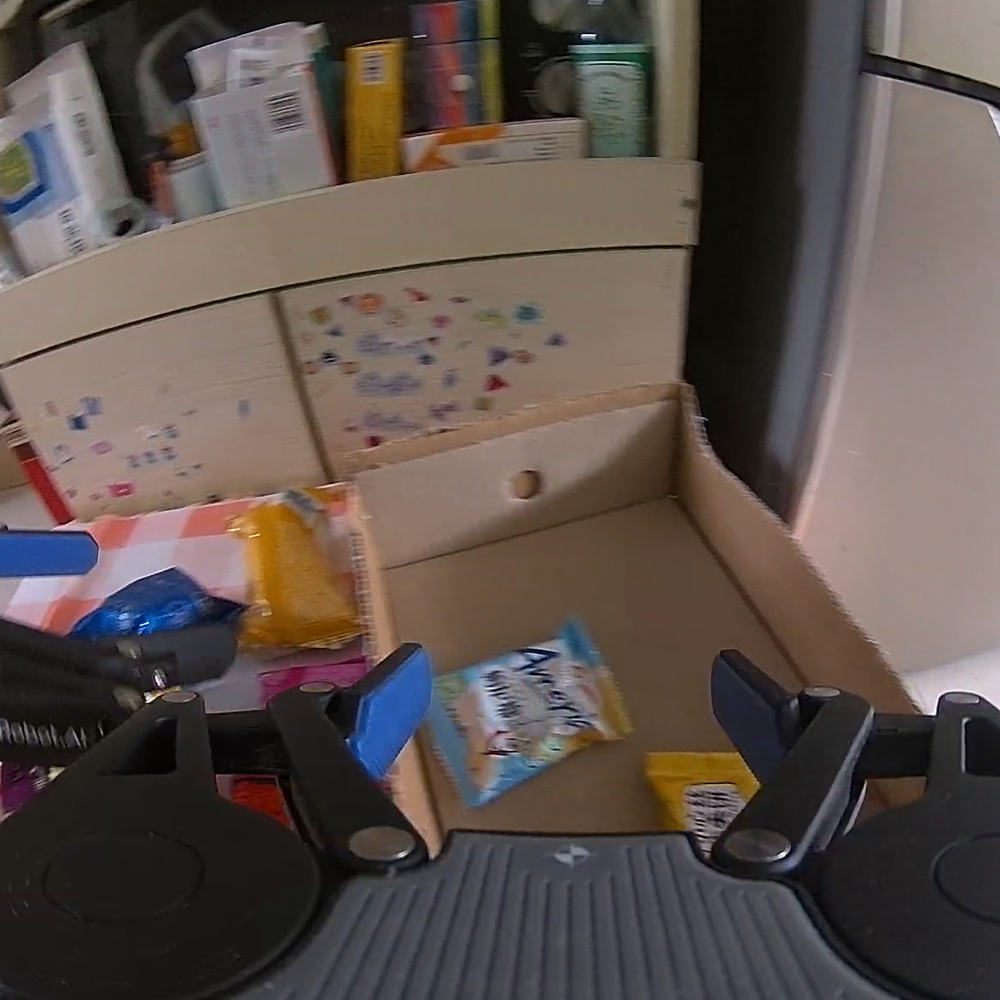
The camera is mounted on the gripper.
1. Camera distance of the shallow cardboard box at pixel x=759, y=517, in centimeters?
About 30.9 cm.
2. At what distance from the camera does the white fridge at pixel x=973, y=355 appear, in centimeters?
About 32.9 cm.
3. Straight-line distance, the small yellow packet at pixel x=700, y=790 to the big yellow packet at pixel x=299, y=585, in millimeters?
About 226 mm.
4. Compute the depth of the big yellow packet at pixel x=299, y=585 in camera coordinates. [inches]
About 12.5 in.
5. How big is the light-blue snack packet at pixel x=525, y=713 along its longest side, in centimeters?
About 8.8 cm.
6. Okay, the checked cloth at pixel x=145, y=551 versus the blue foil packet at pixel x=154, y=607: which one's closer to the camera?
The blue foil packet.
